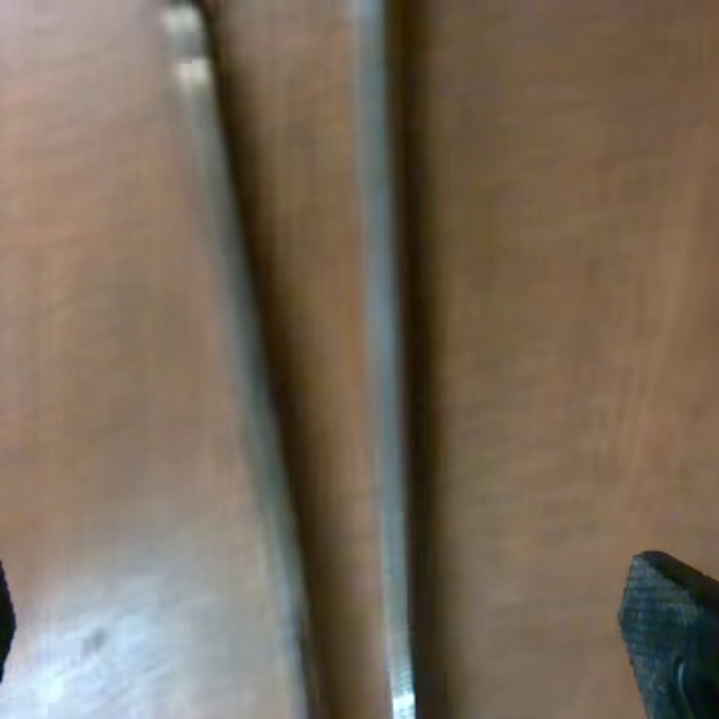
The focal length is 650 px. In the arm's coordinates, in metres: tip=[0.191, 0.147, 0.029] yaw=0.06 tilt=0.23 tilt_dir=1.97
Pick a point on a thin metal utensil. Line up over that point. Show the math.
Thin metal utensil: at (264, 430)
Spot straight below the gripper: (334, 474)
Offset right in the image: about -0.014 m
Offset up in the image: about 0.010 m
Image right, in the arm's axes = (cos(yaw), sin(yaw)) = (cos(0.06), sin(0.06)) = (0.998, 0.060)
Image up, in the arm's axes = (-sin(yaw), cos(yaw)) = (-0.060, 0.998)
Move = offset right * image right + offset up * image up = -0.014 * (0.998, 0.060) + 0.010 * (-0.060, 0.998) = (-0.015, 0.009) m
New position = tip + move = (0.191, 0.147) + (-0.015, 0.009) = (0.176, 0.156) m
Distance to move = sqrt((-0.015)^2 + 0.009^2) = 0.017 m
Lined up to begin with (within 0.02 m)? 0.017 < 0.02, so yes
